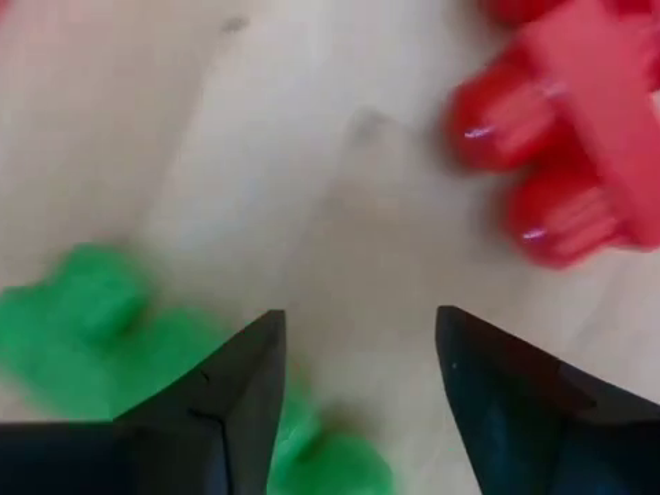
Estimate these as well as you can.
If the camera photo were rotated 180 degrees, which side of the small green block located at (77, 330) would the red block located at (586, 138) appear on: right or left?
left

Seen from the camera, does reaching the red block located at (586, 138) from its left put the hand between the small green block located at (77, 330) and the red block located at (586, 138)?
yes

